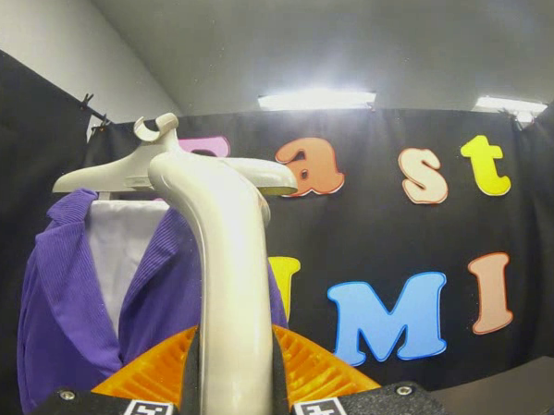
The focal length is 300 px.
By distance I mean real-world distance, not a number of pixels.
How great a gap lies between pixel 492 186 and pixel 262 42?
7.441 feet

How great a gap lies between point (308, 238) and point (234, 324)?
792 millimetres

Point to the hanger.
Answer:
(112, 175)

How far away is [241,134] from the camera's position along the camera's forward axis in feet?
3.54

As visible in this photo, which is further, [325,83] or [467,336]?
[325,83]

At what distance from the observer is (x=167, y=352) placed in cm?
10.5

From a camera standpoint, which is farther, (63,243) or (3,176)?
(3,176)

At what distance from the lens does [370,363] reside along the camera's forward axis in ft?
2.33

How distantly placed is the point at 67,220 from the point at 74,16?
83.93 inches

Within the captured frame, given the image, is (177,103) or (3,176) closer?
(3,176)

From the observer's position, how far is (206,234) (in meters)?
0.14

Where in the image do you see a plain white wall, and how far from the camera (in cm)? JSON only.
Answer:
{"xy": [19, 25], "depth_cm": 85.5}

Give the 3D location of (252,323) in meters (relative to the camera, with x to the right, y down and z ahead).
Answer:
(-0.008, 0.054, 0.114)

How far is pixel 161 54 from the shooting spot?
2.37 m

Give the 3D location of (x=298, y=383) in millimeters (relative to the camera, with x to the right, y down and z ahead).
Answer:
(10, 72, 92)

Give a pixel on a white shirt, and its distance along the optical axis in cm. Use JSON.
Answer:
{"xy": [114, 249], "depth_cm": 33.2}

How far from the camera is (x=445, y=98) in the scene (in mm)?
2794

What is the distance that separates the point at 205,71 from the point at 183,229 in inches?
115.08

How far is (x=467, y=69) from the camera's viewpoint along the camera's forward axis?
2250 millimetres

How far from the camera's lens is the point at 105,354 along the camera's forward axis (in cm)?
25.2
